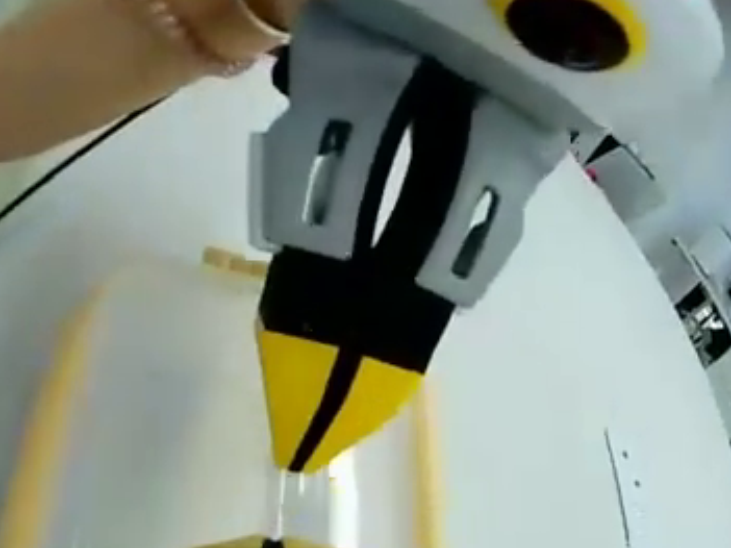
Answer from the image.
At what distance from the camera does the spot at pixel <146, 532> appear (mm)? Tell me briefly.
Roughly 151 millimeters.

How far apart, point to point, are the spot at pixel <225, 371> and the spot at pixel <400, 459> (mm)? Tell me briefly.
Approximately 117 millimeters.

Any idea how far the spot at pixel <548, 532> is from the spot at pixel <146, 532> (mm)? Tell me briefly.
273 millimeters or so.

If I'm looking through this camera, how far away is the spot at pixel <400, 459> (mm)? Tell me briefly.
Close to 246 millimeters.

Need the closer of the spot at pixel <565, 180> and the spot at pixel <225, 371> to the camera. Tell me briefly.
Closer: the spot at pixel <225, 371>

Which is nearest the camera out of the spot at pixel <548, 532> and the spot at pixel <223, 140>? Answer in a sentence.
That's the spot at pixel <548, 532>.

